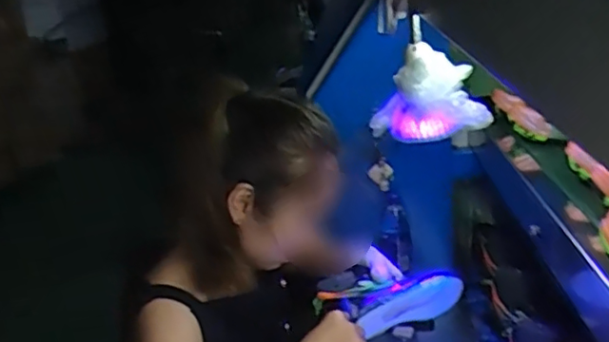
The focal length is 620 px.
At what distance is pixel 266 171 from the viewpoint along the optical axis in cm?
84.8

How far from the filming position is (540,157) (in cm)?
110.7

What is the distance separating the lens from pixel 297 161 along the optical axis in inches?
33.61

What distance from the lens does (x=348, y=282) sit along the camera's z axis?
3.354 ft

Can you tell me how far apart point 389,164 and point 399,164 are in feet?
0.068

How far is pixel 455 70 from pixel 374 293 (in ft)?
1.180

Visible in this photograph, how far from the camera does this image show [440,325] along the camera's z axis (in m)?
1.477

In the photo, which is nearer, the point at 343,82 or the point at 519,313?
the point at 519,313

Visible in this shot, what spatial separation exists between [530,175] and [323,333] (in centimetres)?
55.3

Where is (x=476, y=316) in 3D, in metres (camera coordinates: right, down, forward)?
(0.406, 0.345, 1.464)

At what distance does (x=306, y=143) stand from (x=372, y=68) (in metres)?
0.504

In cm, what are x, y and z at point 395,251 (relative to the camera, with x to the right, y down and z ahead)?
(20.8, 18.4, 142.1)

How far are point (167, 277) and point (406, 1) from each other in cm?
51.2

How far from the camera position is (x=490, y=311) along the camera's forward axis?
1450 mm

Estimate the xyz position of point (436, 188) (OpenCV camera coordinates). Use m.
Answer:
(0.304, 0.041, 1.430)

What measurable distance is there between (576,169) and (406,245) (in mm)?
573

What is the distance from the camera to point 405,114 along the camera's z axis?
2.830ft

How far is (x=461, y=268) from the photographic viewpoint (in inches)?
59.26

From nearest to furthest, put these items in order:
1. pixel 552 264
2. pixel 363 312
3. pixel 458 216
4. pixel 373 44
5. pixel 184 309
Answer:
pixel 184 309 < pixel 363 312 < pixel 552 264 < pixel 373 44 < pixel 458 216

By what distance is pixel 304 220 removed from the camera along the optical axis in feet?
2.894

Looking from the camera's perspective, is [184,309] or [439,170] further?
[439,170]

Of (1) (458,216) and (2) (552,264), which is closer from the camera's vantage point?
(2) (552,264)

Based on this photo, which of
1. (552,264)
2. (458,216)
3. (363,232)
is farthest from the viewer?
(458,216)
